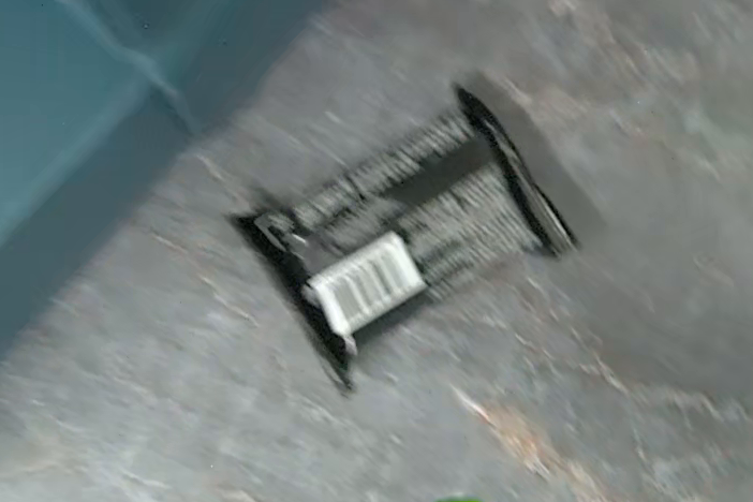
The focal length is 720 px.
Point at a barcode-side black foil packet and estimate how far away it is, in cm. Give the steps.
Position in the image: (459, 200)
Opposite edges: (293, 303), (547, 145)
Size in the image = sqrt((547 - 293)^2 + (303 - 145)^2) = 299 px
Actual size ≈ 8.8 cm
Distance = focal length * actual size / size in the image = 720 * 8.8 / 299 = 21.2 cm
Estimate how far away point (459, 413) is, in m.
0.212
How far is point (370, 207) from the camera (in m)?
0.193
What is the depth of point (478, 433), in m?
0.213
